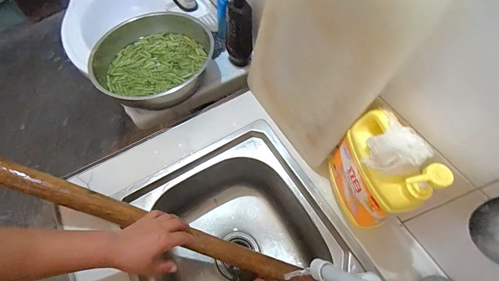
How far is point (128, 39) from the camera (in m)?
0.675
